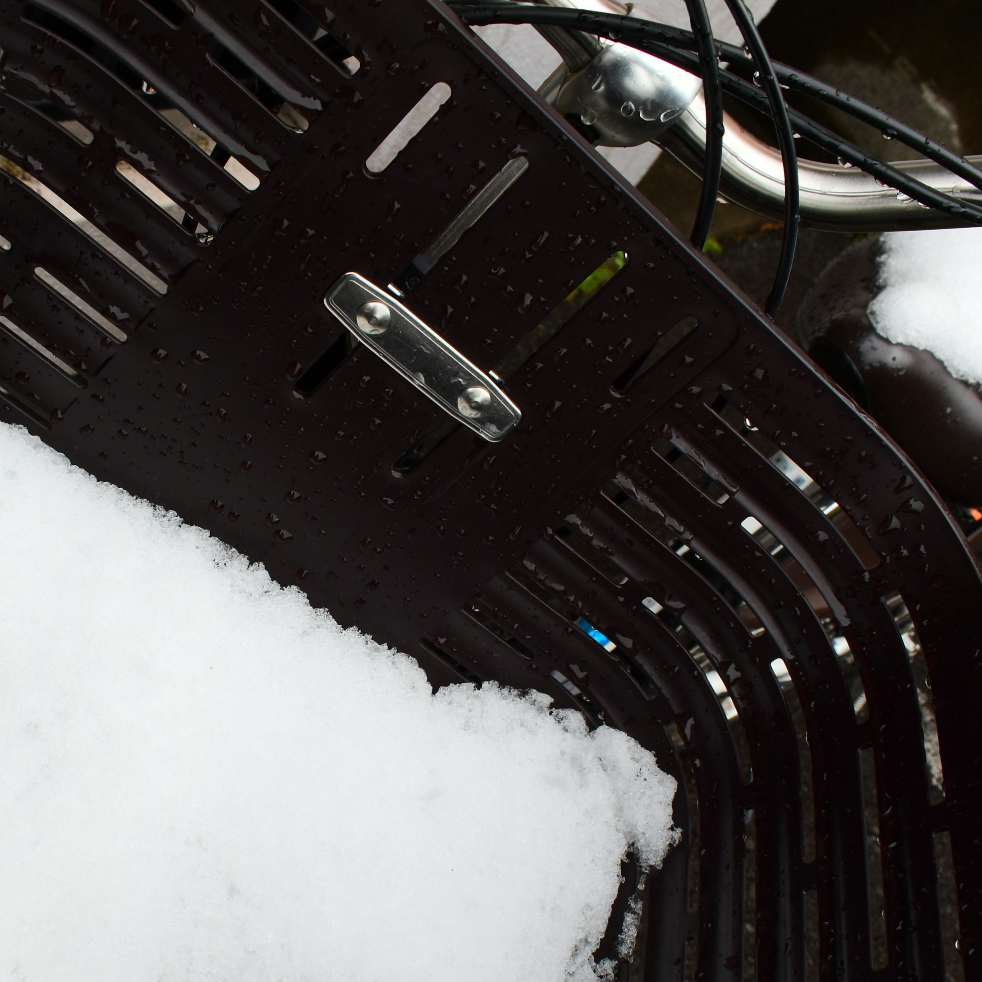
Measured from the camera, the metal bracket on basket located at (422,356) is 43 centimeters away.
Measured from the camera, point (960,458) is 55 centimeters away.
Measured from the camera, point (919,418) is 55 centimeters away.
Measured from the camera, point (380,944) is 49 centimeters away.
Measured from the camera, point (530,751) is 52 centimeters away.
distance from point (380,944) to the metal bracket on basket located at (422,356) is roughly 22 centimeters
